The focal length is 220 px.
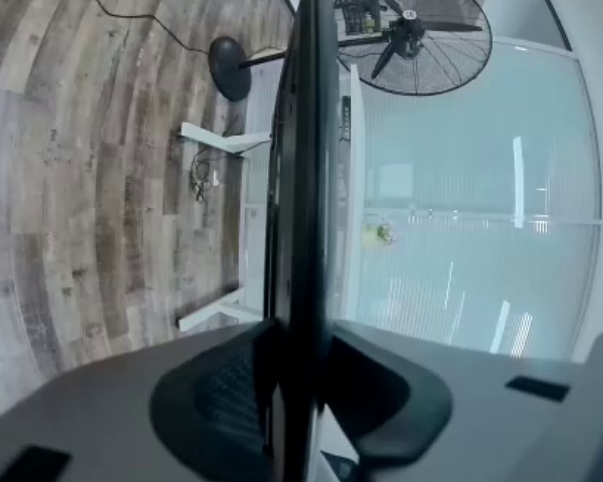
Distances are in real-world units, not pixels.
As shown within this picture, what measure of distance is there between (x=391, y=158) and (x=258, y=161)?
0.743 meters

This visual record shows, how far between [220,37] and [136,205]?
3.205 ft

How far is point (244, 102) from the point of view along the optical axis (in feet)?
3.789

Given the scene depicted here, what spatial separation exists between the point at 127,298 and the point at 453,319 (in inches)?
57.15

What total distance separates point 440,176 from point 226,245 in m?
1.173

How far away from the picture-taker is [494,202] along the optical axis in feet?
2.891

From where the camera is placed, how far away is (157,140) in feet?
2.280

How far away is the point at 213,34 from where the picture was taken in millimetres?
793

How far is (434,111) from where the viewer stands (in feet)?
2.986

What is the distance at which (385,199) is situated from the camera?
1058 millimetres

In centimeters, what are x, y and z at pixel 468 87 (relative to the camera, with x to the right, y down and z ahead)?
(87.3, -75.1, 82.5)

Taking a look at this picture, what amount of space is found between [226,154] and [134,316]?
0.884 m

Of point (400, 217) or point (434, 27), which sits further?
point (400, 217)

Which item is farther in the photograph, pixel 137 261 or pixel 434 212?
pixel 434 212

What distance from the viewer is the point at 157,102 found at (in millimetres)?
649

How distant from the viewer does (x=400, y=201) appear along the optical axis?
1.036 m

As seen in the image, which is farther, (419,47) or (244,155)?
(244,155)

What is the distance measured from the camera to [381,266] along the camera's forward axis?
1.112m

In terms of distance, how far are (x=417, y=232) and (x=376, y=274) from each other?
297mm

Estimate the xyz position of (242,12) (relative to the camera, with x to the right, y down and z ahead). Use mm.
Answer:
(-361, -1425, 932)

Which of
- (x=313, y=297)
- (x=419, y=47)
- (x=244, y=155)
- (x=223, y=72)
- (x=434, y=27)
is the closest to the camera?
(x=313, y=297)

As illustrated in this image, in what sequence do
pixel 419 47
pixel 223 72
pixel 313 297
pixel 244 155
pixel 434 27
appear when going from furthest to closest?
pixel 244 155 → pixel 223 72 → pixel 419 47 → pixel 434 27 → pixel 313 297

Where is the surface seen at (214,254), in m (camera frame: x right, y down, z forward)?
(-0.454, 0.076, 1.120)
